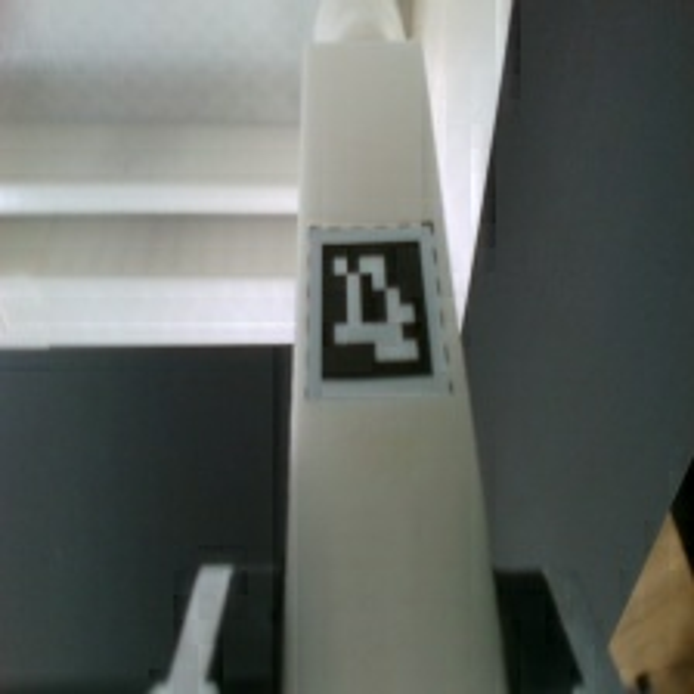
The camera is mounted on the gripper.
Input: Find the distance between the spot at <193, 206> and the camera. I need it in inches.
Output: Approximately 7.2 in
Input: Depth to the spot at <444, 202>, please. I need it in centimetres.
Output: Approximately 18.7 cm
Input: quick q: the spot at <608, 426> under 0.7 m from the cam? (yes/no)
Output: Yes
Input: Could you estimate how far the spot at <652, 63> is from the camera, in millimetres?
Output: Approximately 199 mm
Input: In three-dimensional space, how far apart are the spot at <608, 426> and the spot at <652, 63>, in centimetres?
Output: Approximately 12.8 cm
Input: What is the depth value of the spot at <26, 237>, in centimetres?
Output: Approximately 19.9 cm
